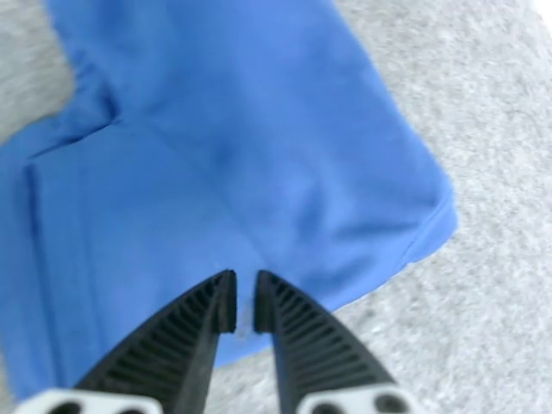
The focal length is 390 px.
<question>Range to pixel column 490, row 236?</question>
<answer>About 28.1cm.</answer>
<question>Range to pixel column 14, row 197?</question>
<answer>About 16.9cm.</answer>
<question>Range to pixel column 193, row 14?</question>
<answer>About 21.2cm.</answer>
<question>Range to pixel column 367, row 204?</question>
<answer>About 21.8cm.</answer>
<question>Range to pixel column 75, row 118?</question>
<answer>About 18.5cm.</answer>
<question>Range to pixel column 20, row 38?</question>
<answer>About 18.6cm.</answer>
